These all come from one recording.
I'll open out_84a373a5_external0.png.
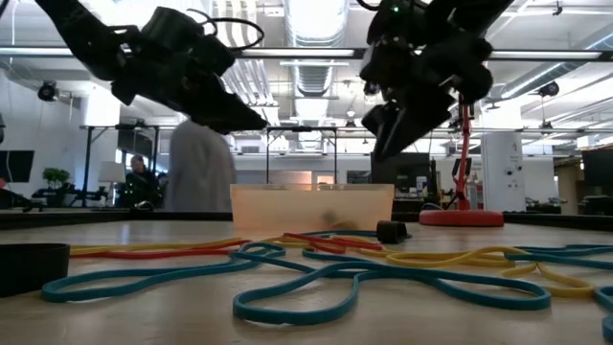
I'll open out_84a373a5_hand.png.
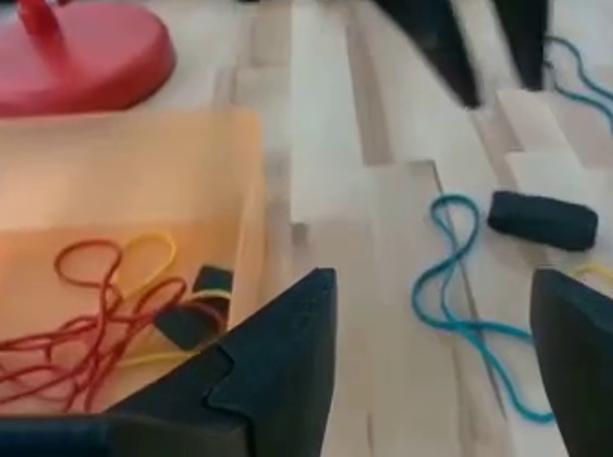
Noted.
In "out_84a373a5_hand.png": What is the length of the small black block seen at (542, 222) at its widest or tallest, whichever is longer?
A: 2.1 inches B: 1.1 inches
A

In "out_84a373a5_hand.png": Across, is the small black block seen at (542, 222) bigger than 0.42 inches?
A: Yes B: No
A

